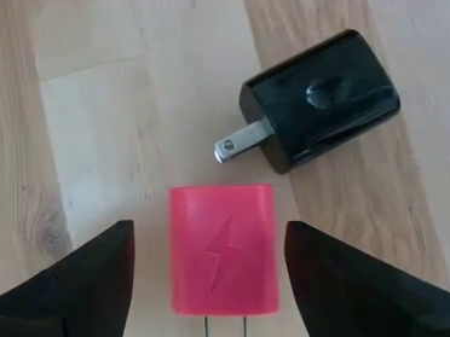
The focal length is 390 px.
[request] Taking the top-left corner as the origin, which would have the minimum y pixel coordinate, the pink plug charger at 225,250 or the black charger at 318,98?
[reply] the black charger
[request] With pixel columns counted from the left edge, is the black charger at 318,98's column minus the centre column positive or negative?
[reply] positive
[request] Suppose a calibration error shifted a marker from the black charger at 318,98 to the pink plug charger at 225,250. In which direction is the shift, right or left?
[reply] left
[request] Which has less clearance from the photo's top edge, the black charger at 318,98 or the pink plug charger at 225,250?
[reply] the black charger
